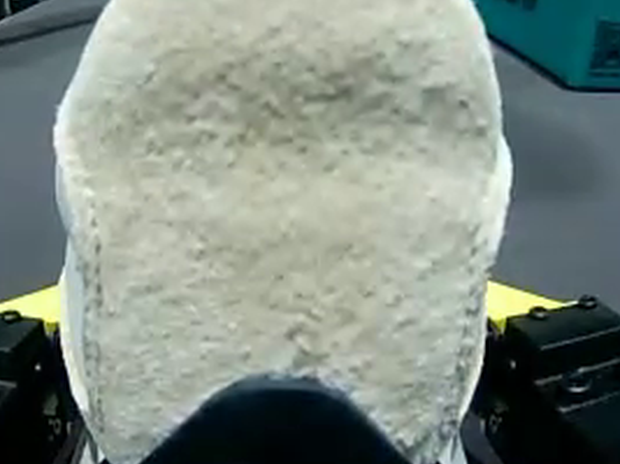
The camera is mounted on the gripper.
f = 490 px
[request] is the point at (584, 119) closer than 50 cm to the camera
Reply YES or NO.
[reply] YES.
[request] Is the point at (584, 200) in front of the shoe located at (277, 128), as seen from the camera? Reply YES or NO.
[reply] NO.
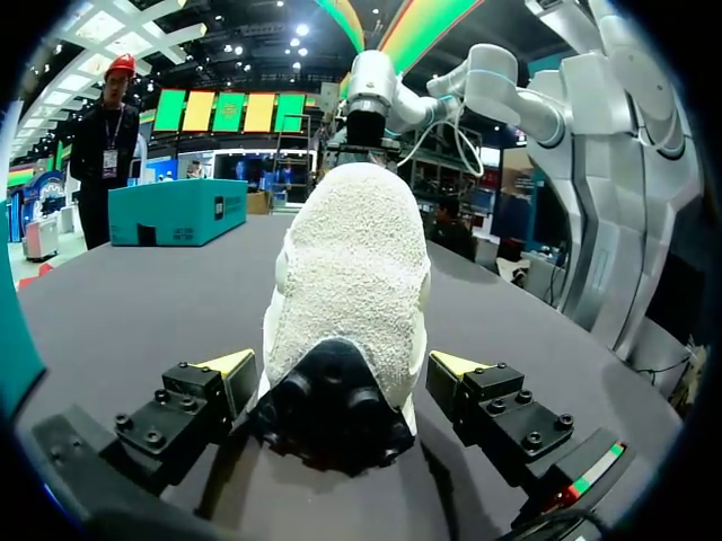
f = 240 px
[request] is the point at (436, 158) closer than 200 cm to the camera
Reply YES or NO.
[reply] NO.
[request] Is the shoe located at (352, 272) in front of the point at (417, 72), as seen from the camera? Reply YES or NO.
[reply] YES.
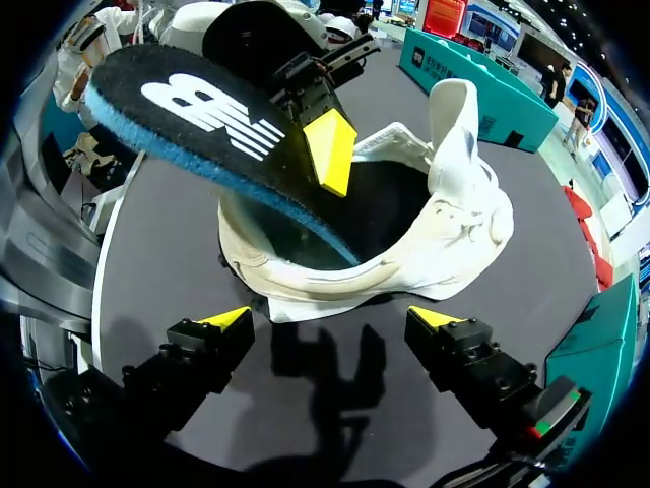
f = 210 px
[request] is the point at (449, 331) closer than 4 cm to the camera
Reply YES or NO.
[reply] NO.
[request] Is the point at (248, 300) in front of the shoe located at (427, 233), as seen from the camera? Reply YES or NO.
[reply] NO.
